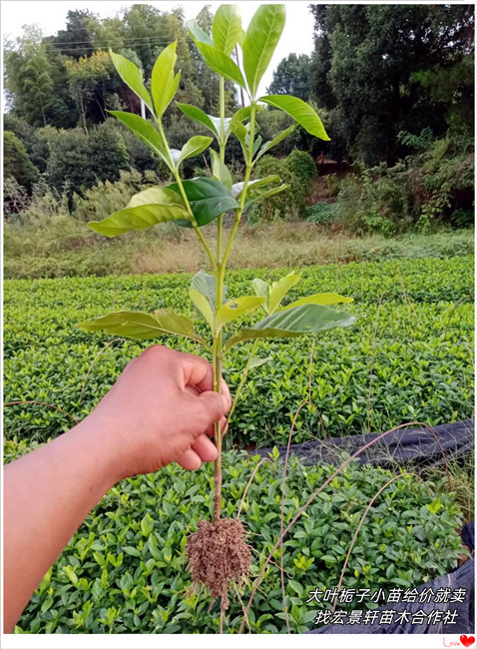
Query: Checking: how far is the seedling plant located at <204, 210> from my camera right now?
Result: Estimated at 46.8 centimeters.
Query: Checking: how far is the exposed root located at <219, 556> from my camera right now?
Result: Estimated at 54.0 centimeters.
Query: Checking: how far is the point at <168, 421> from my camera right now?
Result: Estimated at 50.3 centimeters.
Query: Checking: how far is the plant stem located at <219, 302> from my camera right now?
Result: Estimated at 49.6 centimeters.
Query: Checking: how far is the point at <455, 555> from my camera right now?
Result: Estimated at 69.9 centimeters.
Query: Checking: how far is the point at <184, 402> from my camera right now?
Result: Estimated at 50.6 centimeters.
